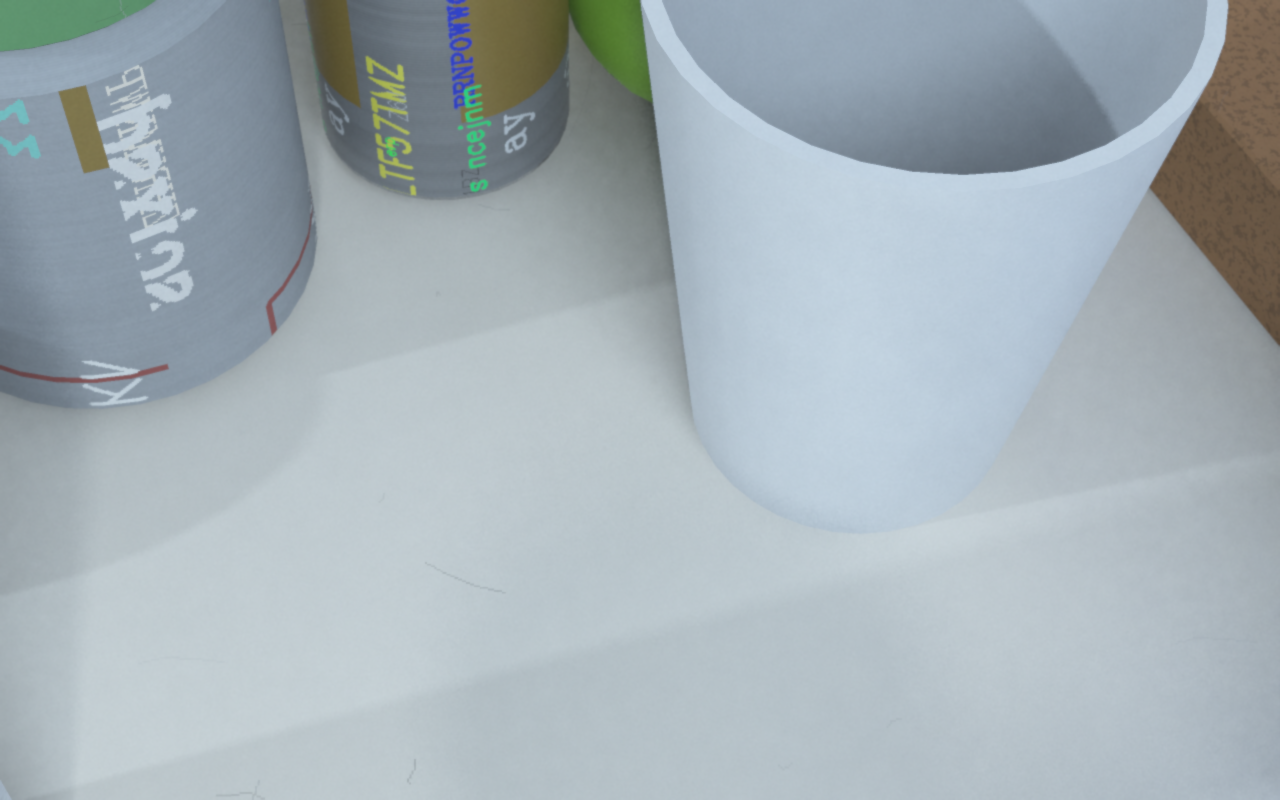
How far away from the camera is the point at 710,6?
325mm

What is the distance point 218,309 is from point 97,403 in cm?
3.1

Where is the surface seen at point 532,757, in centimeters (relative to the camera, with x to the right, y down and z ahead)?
(-1.9, 6.2, 33.6)

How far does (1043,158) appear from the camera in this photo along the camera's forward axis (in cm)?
34.8

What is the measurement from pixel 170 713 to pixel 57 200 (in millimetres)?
91

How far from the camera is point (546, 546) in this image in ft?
1.184

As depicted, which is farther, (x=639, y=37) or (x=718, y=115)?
(x=639, y=37)

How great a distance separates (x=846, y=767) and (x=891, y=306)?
0.089 meters

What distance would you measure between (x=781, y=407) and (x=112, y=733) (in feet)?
0.422

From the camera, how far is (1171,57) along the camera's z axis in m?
0.301

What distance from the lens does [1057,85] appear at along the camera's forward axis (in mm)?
338

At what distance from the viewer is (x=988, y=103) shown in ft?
1.157

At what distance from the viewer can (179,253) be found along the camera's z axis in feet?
1.124

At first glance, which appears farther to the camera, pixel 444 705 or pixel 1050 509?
pixel 1050 509

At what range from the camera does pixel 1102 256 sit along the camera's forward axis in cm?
30.4

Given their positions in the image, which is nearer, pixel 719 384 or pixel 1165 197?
pixel 719 384

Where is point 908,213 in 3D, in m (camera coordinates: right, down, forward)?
(0.037, -0.026, 0.271)
